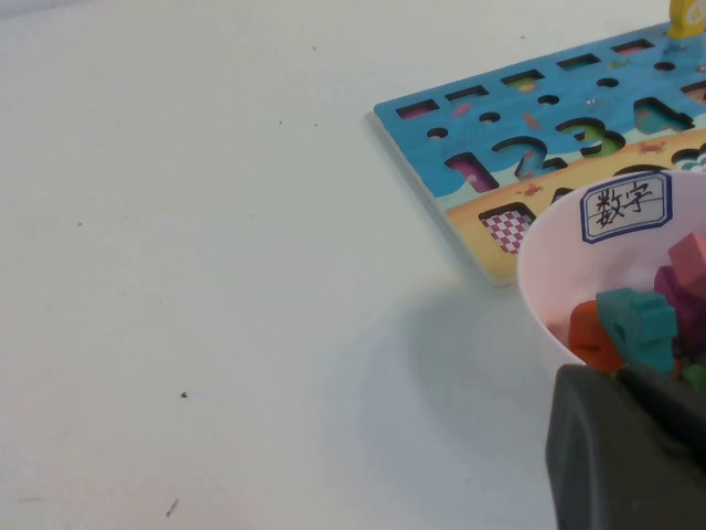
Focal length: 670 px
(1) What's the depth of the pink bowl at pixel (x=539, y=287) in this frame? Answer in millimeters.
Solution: 253 mm
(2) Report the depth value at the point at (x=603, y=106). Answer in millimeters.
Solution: 396 mm
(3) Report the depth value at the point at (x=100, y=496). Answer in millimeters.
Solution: 244 mm
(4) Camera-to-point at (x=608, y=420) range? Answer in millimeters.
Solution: 96 mm
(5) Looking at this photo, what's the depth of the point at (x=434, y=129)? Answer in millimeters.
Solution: 406 mm
